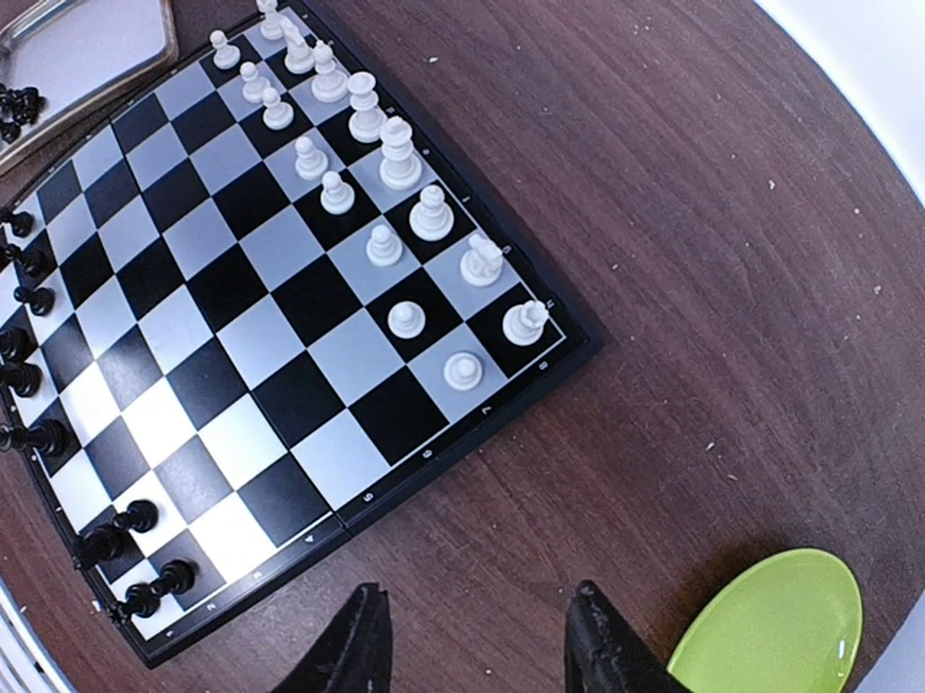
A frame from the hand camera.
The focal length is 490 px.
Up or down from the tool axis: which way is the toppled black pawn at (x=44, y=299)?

up

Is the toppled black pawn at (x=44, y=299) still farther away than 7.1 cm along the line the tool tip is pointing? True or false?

True.

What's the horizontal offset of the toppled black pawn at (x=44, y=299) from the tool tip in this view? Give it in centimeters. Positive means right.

-23

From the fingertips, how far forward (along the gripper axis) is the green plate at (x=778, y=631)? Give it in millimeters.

66

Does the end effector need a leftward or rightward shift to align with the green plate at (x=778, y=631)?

right

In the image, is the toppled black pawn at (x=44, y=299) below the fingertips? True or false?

False.

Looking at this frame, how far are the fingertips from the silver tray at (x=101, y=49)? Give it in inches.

16

